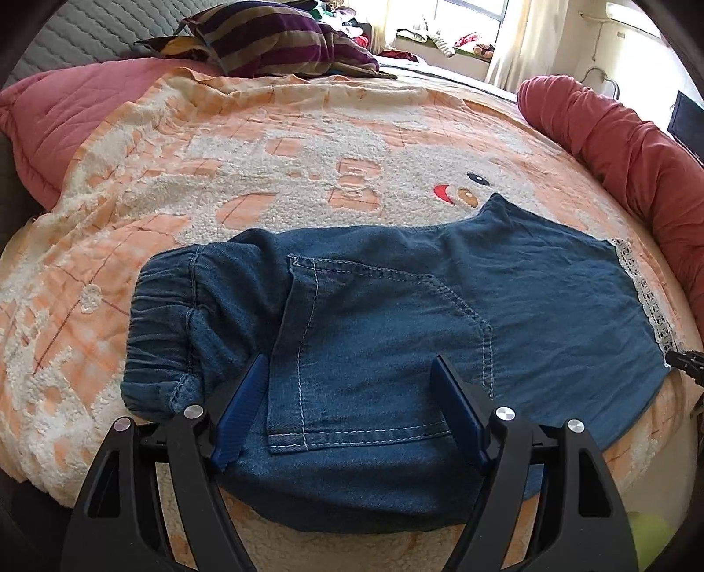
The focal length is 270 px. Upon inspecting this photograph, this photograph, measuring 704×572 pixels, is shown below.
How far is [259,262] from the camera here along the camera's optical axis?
122 millimetres

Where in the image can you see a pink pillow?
(57, 115)

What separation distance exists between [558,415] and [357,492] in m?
0.130

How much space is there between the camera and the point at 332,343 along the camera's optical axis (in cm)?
12.6

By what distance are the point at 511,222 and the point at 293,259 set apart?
20.1 centimetres

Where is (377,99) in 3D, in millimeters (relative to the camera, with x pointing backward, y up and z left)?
(-425, 368, -55)

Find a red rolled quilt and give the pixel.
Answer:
(637, 159)

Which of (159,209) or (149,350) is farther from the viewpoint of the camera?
(159,209)

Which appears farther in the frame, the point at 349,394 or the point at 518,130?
the point at 518,130

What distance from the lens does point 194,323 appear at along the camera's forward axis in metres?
0.096

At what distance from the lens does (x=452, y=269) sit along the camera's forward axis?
0.169 metres

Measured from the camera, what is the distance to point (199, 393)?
0.090m

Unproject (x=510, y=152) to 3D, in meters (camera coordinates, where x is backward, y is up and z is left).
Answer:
(-0.400, 0.265, -0.308)

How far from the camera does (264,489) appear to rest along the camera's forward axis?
3.09 inches

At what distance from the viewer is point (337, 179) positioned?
256 mm

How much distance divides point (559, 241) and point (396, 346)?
234mm

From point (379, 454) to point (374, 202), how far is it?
0.674ft

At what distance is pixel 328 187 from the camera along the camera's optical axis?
0.804 ft

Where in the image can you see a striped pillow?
(273, 39)
